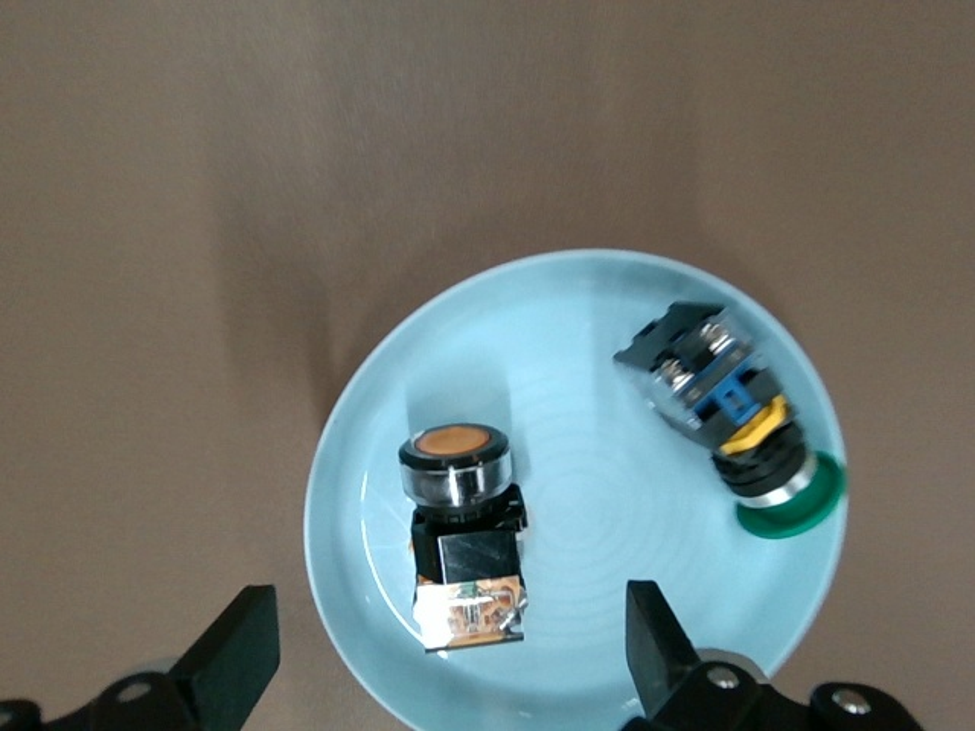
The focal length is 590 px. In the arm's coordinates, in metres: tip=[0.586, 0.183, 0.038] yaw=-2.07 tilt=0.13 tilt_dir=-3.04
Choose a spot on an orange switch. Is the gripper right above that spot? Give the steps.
Orange switch: at (456, 503)
Spot straight below the gripper: (454, 560)
Gap right in the picture: about 0.001 m
Gap up in the picture: about 0.019 m
Picture right, in the arm's axes = (cos(yaw), sin(yaw)) = (cos(-2.07), sin(-2.07)) = (-0.479, -0.878)
Picture up, in the arm's axes = (-sin(yaw), cos(yaw)) = (0.878, -0.479)
Move = gap right * picture right + gap up * picture up = 0.001 * (-0.479, -0.878) + 0.019 * (0.878, -0.479) = (0.016, -0.010) m
New position = tip + move = (0.586, 0.183) + (0.016, -0.010) = (0.602, 0.173) m
Length of the move = sqrt(0.016^2 + (-0.010)^2) = 0.019 m
Lined up (within 0.02 m)? 0.019 < 0.02, so yes
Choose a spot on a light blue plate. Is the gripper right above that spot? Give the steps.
Light blue plate: at (611, 533)
Spot straight below the gripper: (454, 560)
Gap right in the picture: about 0.058 m
Gap up in the picture: about -0.009 m, ignoring height (the point only appears above the landing spot because of the viewpoint)
Picture right, in the arm's axes = (cos(yaw), sin(yaw)) = (cos(-2.07), sin(-2.07)) = (-0.479, -0.878)
Picture up, in the arm's axes = (-sin(yaw), cos(yaw)) = (0.878, -0.479)
Move = gap right * picture right + gap up * picture up = 0.058 * (-0.479, -0.878) + (-0.009) * (0.878, -0.479) = (-0.036, -0.047) m
New position = tip + move = (0.586, 0.183) + (-0.036, -0.047) = (0.550, 0.136) m
Length of the move = sqrt((-0.036)^2 + (-0.047)^2) = 0.059 m
Lined up (within 0.02 m)? 0.059 >= 0.02, so no
